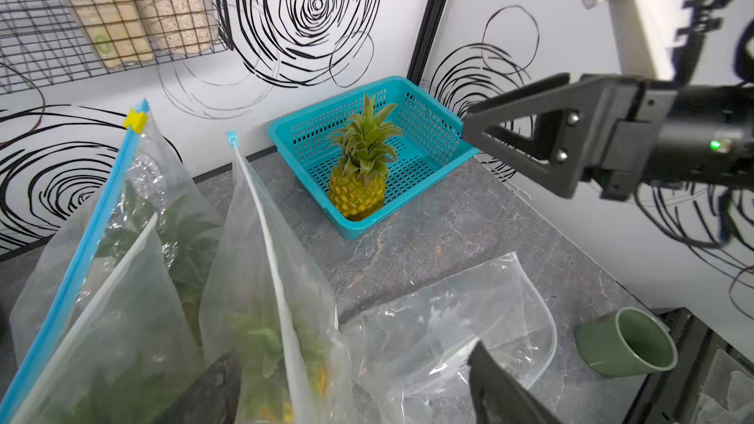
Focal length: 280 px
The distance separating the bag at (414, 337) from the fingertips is 0.38 m.
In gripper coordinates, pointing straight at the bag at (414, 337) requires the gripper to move down.
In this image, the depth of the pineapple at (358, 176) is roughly 0.42 m.
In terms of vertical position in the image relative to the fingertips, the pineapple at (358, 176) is further up.
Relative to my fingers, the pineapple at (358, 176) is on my right.
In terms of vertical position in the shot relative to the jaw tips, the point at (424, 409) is further down.
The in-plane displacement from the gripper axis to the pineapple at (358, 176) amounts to 0.01 m right and 0.06 m down.
